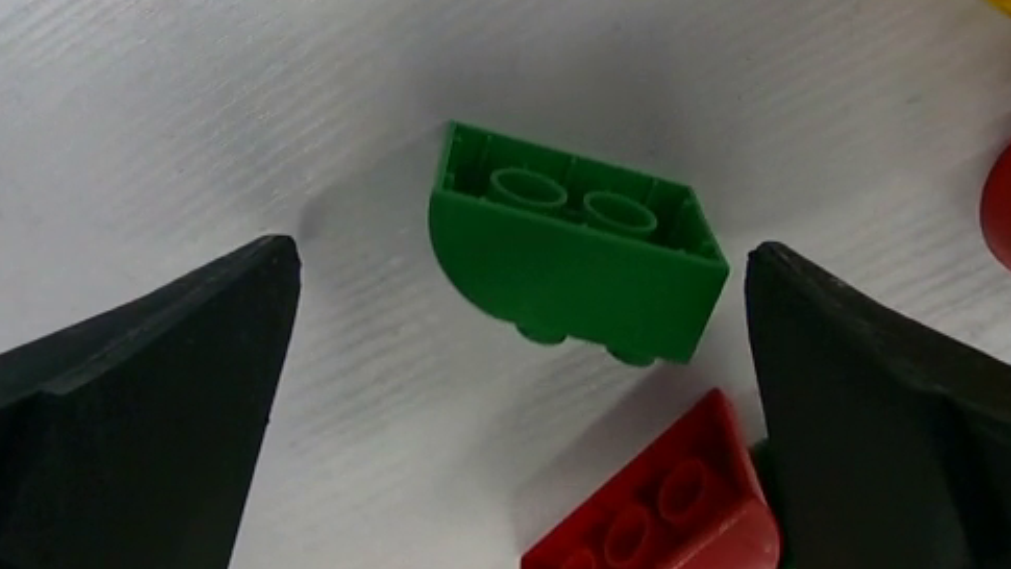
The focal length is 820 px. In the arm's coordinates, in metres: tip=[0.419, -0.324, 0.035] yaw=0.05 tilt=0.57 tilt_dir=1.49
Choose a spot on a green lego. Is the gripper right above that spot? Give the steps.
Green lego: pixel (561, 244)
Going straight down, the gripper lands at: (516, 257)
Error right in the image: about 0.006 m
Error up in the image: about 0.013 m
Image right, in the arm's axes = (cos(yaw), sin(yaw)) = (cos(0.05), sin(0.05)) = (0.999, 0.050)
Image up, in the arm's axes = (-sin(yaw), cos(yaw)) = (-0.050, 0.999)
Move = error right * image right + error up * image up = 0.006 * (0.999, 0.050) + 0.013 * (-0.050, 0.999) = (0.005, 0.013) m
New position = tip + move = (0.419, -0.324) + (0.005, 0.013) = (0.424, -0.311) m
Distance to move = sqrt(0.005^2 + 0.013^2) = 0.014 m
Lined up (within 0.02 m)? 0.014 < 0.02, so yes
